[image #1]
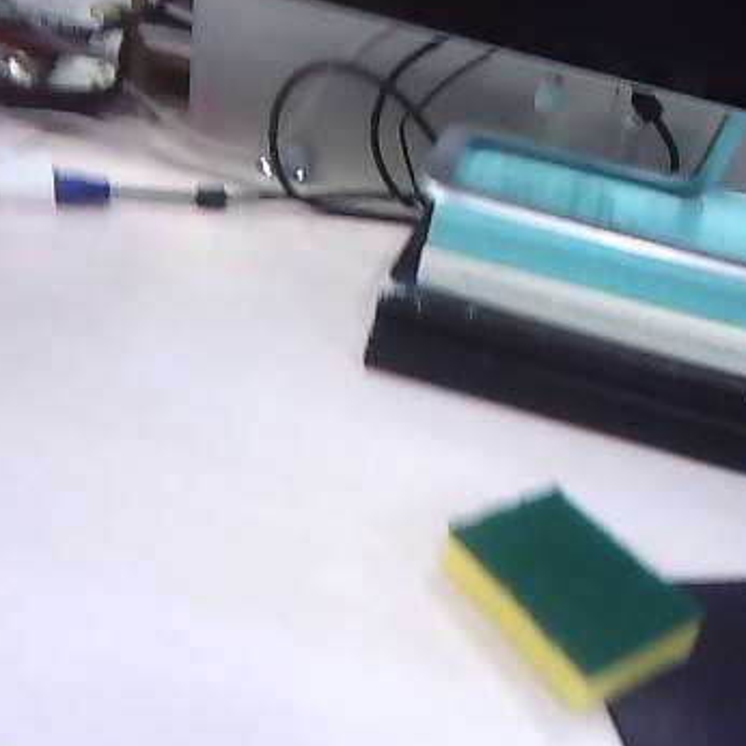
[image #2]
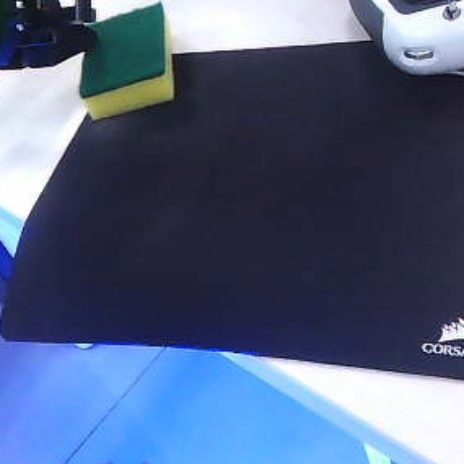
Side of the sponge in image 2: left.
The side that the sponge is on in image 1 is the right.
